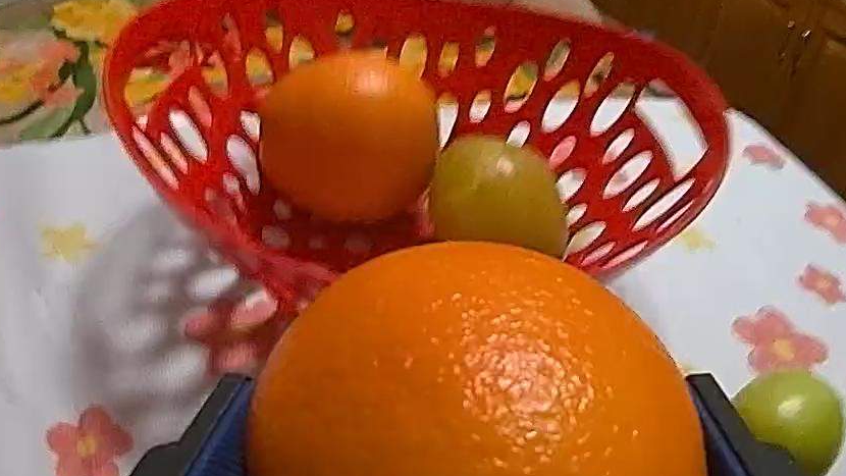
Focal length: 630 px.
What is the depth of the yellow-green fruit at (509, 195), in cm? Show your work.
Physical span ≈ 5.7 cm
Endpoints: (432, 183), (562, 204)
Span in the image = √((562 - 432)² + (204 - 183)²) = 132 px
Distance from the camera = focal length · physical span / span in the image = 630 · 5.7 / 132 = 27.2 cm
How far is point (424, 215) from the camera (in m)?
0.32
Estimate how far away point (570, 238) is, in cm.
29.1
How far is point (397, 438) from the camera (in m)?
0.07
